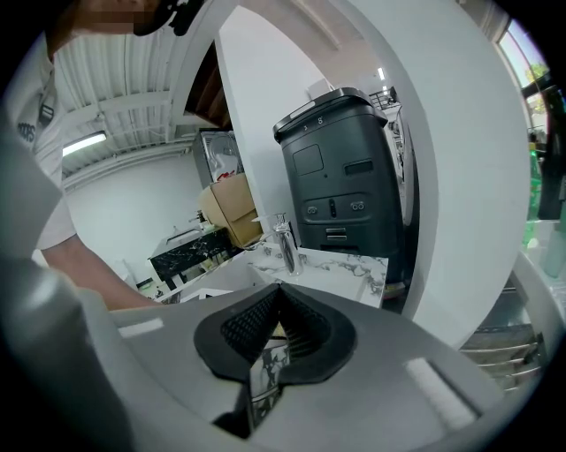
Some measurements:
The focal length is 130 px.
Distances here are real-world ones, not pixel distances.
The straight-line distance between pixel <357, 214> and pixel <177, 173> is 364.6 centimetres.
The straight-line distance between pixel <377, 152> and pixel <320, 98> is 30.7 centimetres.
The straight-line distance between pixel <391, 235> and pixel <261, 105> is 115.6 centimetres.
